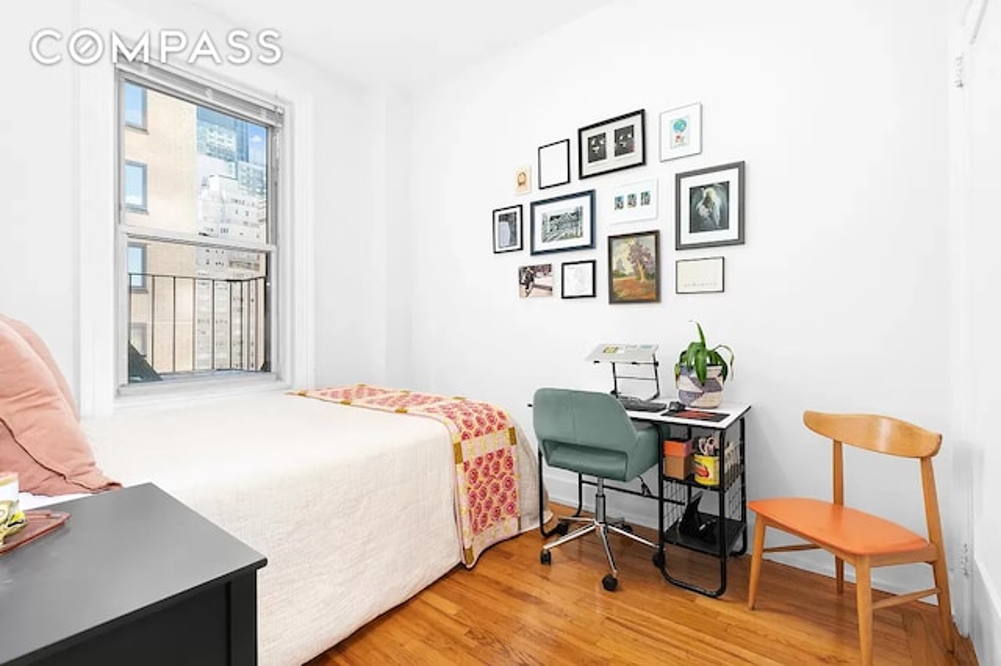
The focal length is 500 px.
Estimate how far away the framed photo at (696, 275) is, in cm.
252.9
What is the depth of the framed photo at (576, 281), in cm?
295.9
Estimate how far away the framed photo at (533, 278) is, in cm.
314.5
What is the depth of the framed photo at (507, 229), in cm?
326.4
